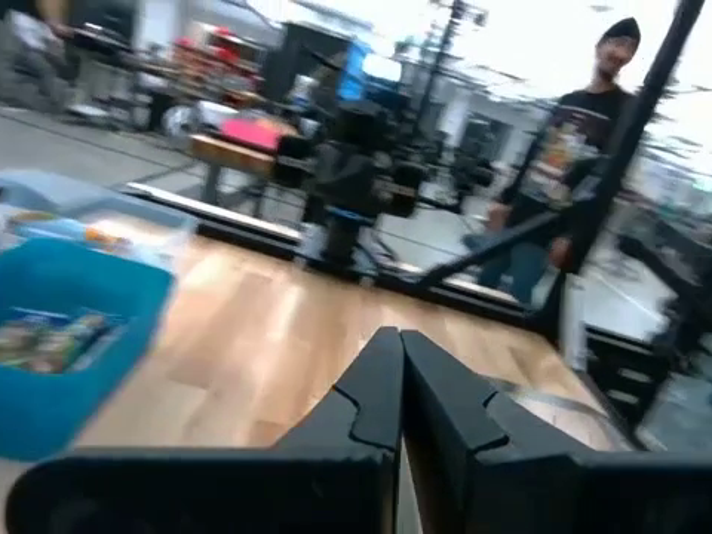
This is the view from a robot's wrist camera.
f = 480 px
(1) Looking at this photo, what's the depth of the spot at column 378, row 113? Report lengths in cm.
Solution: about 57.8cm
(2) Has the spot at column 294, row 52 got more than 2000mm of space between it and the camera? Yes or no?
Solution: yes
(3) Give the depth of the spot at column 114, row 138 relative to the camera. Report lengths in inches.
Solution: about 157.0in
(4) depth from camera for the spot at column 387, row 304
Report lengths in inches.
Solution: about 28.9in
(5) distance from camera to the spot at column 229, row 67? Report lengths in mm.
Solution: about 3760mm
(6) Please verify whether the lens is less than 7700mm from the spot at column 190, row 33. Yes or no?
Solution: yes
